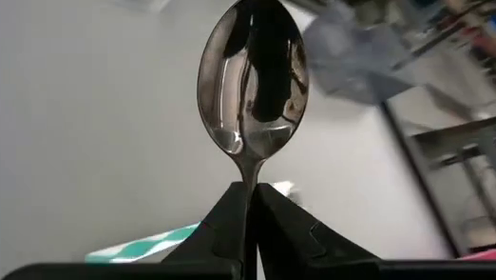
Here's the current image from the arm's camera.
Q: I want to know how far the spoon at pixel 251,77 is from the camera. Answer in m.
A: Somewhere near 0.103 metres.
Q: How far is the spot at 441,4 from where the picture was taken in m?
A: It's roughly 2.868 metres from the lens.
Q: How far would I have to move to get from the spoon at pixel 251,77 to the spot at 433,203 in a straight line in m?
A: Looks like 0.554 metres.
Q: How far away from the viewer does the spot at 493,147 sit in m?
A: About 2.768 metres from the camera.
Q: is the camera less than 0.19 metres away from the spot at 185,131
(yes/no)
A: No
